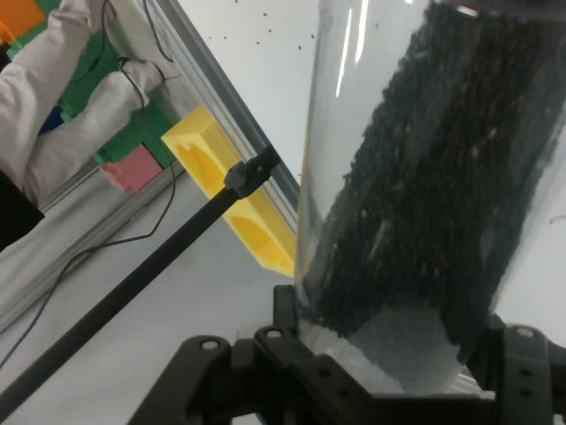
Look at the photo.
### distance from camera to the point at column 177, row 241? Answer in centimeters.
59.4 centimeters

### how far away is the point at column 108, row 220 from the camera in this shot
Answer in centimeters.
237.8 centimeters

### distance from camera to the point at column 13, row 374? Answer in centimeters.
190.9 centimeters

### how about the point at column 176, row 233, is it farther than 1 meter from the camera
no

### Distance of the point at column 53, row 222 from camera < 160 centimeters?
no

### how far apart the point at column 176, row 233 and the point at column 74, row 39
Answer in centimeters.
163.3 centimeters

